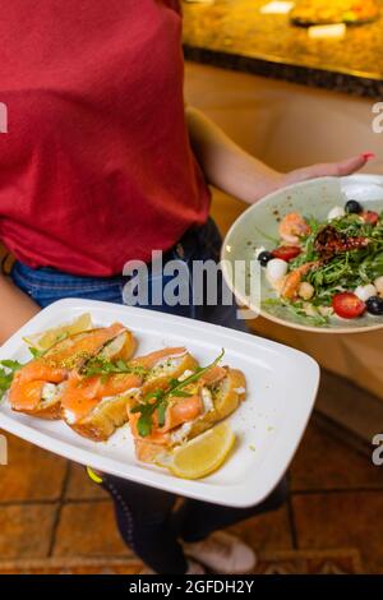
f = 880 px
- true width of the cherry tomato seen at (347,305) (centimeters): 3
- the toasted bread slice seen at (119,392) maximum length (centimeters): 11
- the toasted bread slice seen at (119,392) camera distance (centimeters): 67
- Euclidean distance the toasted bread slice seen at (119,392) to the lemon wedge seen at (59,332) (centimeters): 8
